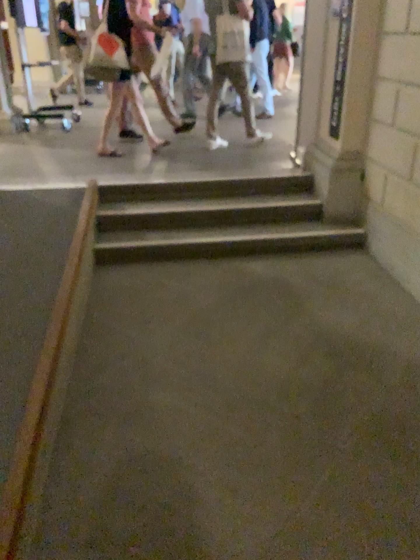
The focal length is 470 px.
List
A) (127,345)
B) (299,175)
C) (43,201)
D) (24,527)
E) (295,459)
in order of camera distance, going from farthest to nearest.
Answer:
(299,175)
(43,201)
(127,345)
(295,459)
(24,527)

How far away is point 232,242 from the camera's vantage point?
11.9 ft

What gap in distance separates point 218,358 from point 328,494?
902mm

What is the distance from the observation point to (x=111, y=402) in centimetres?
218

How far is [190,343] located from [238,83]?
10.6ft

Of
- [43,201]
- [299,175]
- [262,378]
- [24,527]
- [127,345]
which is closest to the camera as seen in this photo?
[24,527]

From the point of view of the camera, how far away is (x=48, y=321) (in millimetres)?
2248

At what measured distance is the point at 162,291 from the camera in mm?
3119

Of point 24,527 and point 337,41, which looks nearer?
point 24,527

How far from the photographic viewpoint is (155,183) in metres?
3.95

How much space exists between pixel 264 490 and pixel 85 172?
3.29 m

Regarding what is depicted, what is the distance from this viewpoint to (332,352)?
2.50 meters

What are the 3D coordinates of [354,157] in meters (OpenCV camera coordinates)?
(1.12, -0.90, 3.66)

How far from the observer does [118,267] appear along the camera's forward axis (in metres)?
3.43

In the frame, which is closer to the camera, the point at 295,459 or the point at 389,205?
the point at 295,459

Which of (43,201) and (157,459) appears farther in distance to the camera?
(43,201)

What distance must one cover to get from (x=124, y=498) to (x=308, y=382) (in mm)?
1006

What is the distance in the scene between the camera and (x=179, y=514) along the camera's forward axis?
5.46 ft

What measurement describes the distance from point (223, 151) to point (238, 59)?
2.87 feet

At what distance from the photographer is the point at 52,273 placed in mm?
2703

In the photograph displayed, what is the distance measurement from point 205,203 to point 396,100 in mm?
1607

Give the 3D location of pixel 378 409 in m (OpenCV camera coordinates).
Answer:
(0.76, 0.60, 2.12)

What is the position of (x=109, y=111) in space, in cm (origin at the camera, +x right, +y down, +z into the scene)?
(-97, -157, 460)
